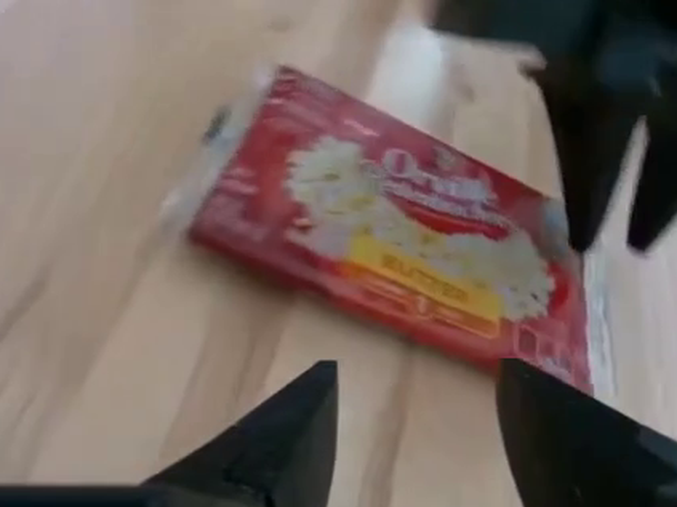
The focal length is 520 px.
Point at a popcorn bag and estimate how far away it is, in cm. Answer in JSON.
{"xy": [348, 202], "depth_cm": 19.2}
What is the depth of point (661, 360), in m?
0.237
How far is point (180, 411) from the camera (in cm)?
14.7
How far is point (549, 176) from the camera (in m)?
0.281
